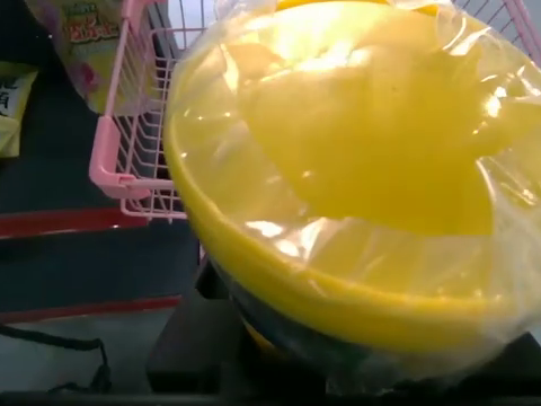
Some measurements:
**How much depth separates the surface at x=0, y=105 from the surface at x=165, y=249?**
12.9 inches

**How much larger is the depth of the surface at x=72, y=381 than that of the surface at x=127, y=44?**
19.0 inches

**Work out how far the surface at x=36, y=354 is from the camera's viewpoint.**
37.5 inches

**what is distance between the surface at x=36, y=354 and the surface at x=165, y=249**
15.7 inches

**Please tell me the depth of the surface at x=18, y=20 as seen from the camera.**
24.2 inches

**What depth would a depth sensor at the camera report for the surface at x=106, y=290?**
36.4 inches

